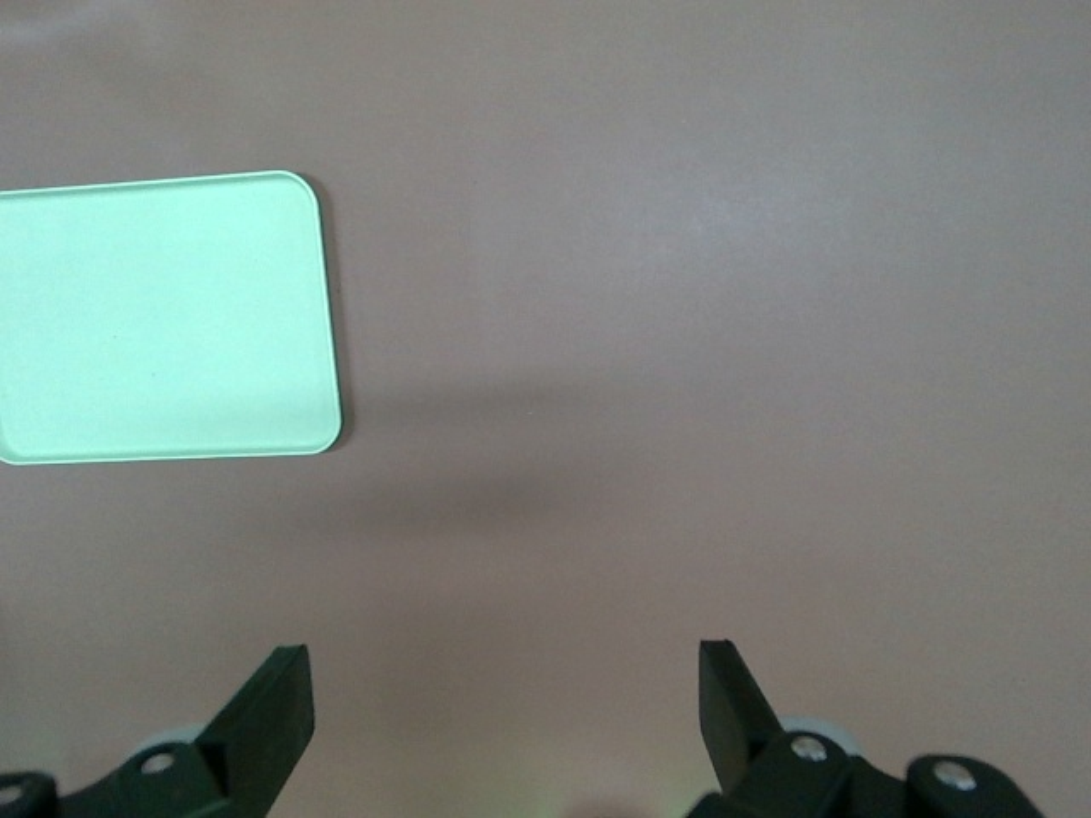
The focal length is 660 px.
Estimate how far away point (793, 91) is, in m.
0.56
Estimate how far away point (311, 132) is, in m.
0.60
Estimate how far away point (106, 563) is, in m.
0.69
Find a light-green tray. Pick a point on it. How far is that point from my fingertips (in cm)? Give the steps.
Where the fingertips would meet: pixel (506, 651), depth ≈ 16.4 cm
Light-green tray: pixel (164, 305), depth ≈ 63.4 cm
Ahead = object depth - fingertip depth = 63.4 - 16.4 = 47.0 cm
Right of the fingertips ≈ -36.2 cm
Down from the fingertips ≈ -16.2 cm
Straight-line distance = √(ahead² + right² + down²) = √(47.0² + (-36.2)² + (-16.2)²) = 61.5 cm
